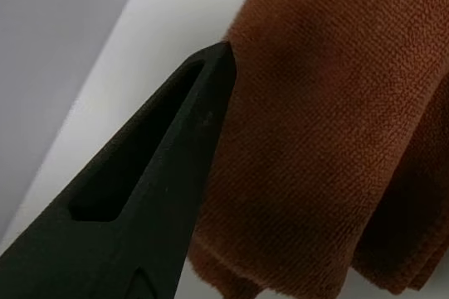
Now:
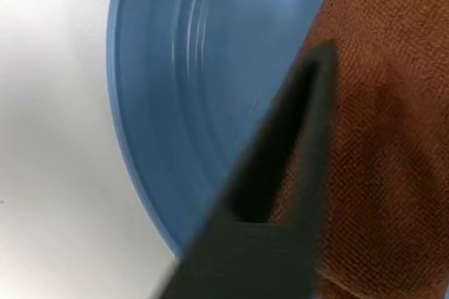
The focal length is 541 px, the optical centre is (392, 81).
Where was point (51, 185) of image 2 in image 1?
out of view
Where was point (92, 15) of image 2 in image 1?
out of view
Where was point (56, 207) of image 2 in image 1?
out of view
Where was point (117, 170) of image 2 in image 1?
out of view
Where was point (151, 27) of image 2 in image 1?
out of view
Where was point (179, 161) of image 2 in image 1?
out of view
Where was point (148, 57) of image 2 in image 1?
out of view
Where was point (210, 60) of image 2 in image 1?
out of view
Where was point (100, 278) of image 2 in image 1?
out of view
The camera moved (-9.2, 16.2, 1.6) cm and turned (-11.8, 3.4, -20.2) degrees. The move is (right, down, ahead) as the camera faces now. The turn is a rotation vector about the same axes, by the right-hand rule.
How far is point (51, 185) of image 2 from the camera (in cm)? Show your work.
In image 1: out of view, so can't triangulate
Depth ≈ 22.8 cm
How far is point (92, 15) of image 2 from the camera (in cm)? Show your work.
In image 1: out of view, so can't triangulate
Depth ≈ 21.8 cm
